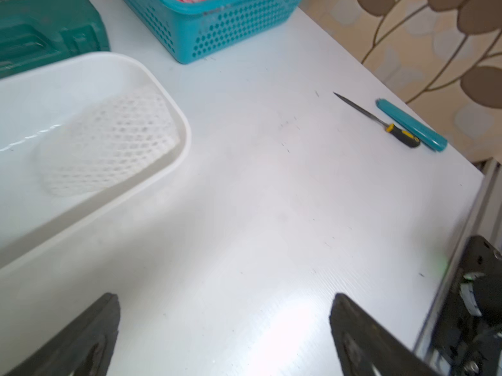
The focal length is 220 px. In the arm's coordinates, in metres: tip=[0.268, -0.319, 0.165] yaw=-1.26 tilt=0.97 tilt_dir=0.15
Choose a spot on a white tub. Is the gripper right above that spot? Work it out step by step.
White tub: at (181, 117)
Going straight down, the gripper lands at: (191, 303)
Offset right in the picture ≈ -0.029 m
Offset up in the picture ≈ 0.165 m
Picture right, in the arm's axes = (cos(yaw), sin(yaw)) = (cos(-1.26), sin(-1.26)) = (0.306, -0.952)
Picture up, in the arm's axes = (-sin(yaw), cos(yaw)) = (0.952, 0.306)
Move = offset right · picture right + offset up · picture up = -0.029 · (0.306, -0.952) + 0.165 · (0.952, 0.306) = (0.148, 0.078) m
Goal = tip + move = (0.268, -0.319) + (0.148, 0.078) = (0.416, -0.241) m
Length of the move = √(0.148² + 0.078²) = 0.167 m
Lined up (within 0.02 m)? 0.167 ≥ 0.02, so no
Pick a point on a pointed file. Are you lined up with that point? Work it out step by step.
Pointed file: at (378, 122)
Going straight down, the gripper lands at: (191, 303)
Offset right in the picture ≈ 0.326 m
Offset up in the picture ≈ 0.280 m
Picture right, in the arm's axes = (cos(yaw), sin(yaw)) = (cos(-1.26), sin(-1.26)) = (0.306, -0.952)
Picture up, in the arm's axes = (-sin(yaw), cos(yaw)) = (0.952, 0.306)
Move = offset right · picture right + offset up · picture up = 0.326 · (0.306, -0.952) + 0.280 · (0.952, 0.306) = (0.366, -0.225) m
Goal = tip + move = (0.268, -0.319) + (0.366, -0.225) = (0.634, -0.544) m
Length of the move = √(0.366² + (-0.225)²) = 0.430 m
Lined up (within 0.02 m)? 0.430 ≥ 0.02, so no
